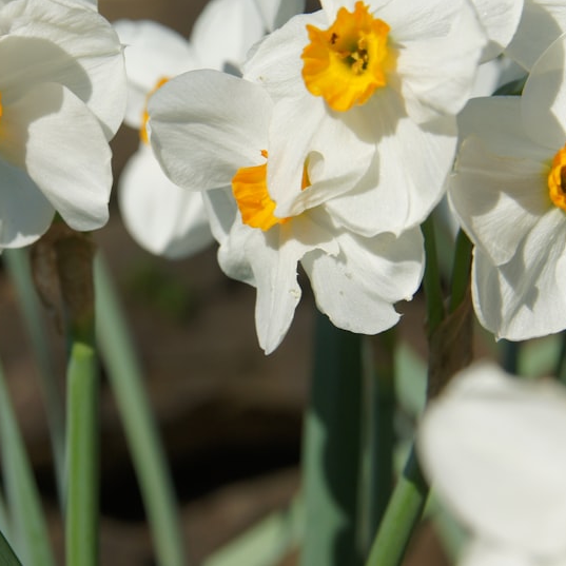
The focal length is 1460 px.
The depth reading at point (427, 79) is 19 cm.
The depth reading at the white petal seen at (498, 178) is 19 cm.
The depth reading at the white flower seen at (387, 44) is 20 cm.
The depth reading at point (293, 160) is 19 cm.
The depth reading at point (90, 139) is 21 cm.
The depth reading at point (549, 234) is 20 cm.
